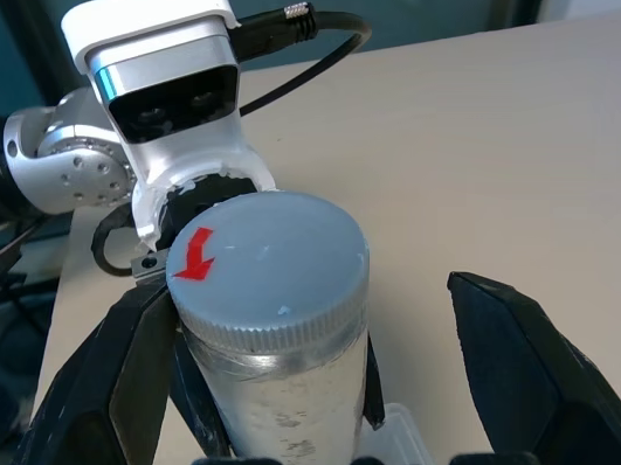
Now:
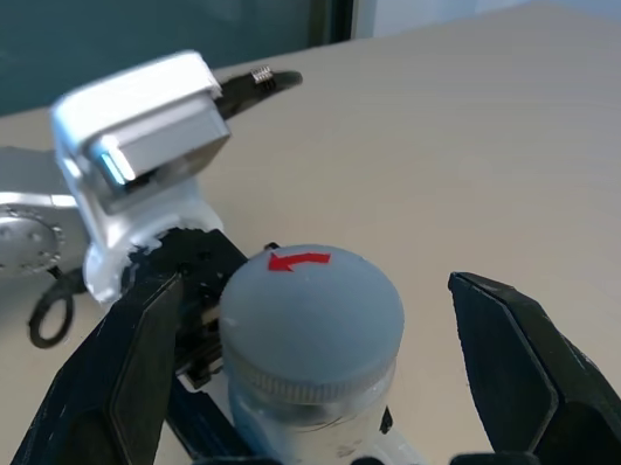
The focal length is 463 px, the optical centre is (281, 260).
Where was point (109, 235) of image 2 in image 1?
[150, 171]
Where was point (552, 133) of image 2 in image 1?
out of view
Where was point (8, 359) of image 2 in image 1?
[111, 289]
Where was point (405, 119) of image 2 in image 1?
[565, 106]
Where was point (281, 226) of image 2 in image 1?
[387, 206]
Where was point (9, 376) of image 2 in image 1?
[108, 304]
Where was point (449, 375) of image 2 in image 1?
hidden
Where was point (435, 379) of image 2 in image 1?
hidden
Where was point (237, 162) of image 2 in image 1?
[360, 138]
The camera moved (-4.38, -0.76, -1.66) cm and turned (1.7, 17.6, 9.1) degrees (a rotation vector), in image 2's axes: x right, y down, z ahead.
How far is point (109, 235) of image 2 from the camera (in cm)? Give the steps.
Match in image 1: (150, 171)
Lens distortion: small
Without the rotation = (150, 171) rotated by (-1.7, -17.6, -9.1) degrees = (-37, 210)
Shift in x = -37 - 109 = -146 px
Pixels from centre = -37 - 281 = -318 px
Depth = (focal length × move right - pixels from centre × move ahead) / shift = (463 × (-4.38) - (-318) × (-1.66)) / (-146) = (-2027.94 - 527.88) / (-146) = -2555.82 / (-146) = 17.5 cm
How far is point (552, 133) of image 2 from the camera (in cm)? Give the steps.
Match in image 1: out of view, so can't triangulate
Estimated depth ≈ 59.0 cm
